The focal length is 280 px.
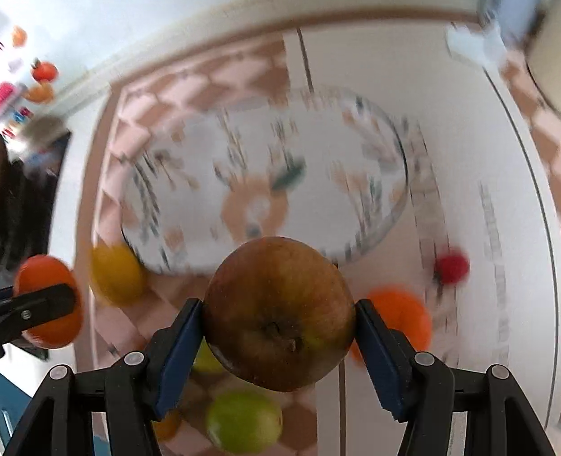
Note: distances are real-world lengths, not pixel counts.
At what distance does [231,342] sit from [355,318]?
1.91 inches

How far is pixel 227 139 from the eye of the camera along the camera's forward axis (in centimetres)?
26.9

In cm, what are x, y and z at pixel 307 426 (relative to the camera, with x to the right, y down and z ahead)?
(2.3, 16.8, 19.1)

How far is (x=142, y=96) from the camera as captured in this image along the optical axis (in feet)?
1.135

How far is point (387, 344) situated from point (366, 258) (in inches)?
5.67

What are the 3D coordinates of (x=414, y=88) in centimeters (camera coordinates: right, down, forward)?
(14.3, -15.0, 24.6)

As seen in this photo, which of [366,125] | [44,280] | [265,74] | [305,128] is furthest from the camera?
[265,74]

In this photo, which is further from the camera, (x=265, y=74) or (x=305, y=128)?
(x=265, y=74)

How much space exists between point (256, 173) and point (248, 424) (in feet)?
0.696

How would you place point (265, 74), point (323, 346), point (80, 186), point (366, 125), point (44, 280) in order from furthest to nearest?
point (80, 186) > point (265, 74) > point (366, 125) > point (44, 280) > point (323, 346)

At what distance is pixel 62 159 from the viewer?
0.369 metres

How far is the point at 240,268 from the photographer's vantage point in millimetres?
101

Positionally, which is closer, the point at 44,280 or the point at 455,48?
the point at 44,280

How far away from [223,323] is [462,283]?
0.646ft

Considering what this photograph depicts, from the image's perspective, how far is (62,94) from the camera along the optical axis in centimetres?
36.8

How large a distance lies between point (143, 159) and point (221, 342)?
0.249 metres

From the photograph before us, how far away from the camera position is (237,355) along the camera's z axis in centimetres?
9.4

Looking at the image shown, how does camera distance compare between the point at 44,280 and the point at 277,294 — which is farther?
the point at 44,280

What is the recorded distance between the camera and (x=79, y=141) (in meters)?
0.368

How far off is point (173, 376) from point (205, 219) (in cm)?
19.3

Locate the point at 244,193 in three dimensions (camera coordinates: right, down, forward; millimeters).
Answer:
(-33, -32, 251)

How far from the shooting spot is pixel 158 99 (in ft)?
1.091

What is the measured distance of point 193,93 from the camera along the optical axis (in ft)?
1.037
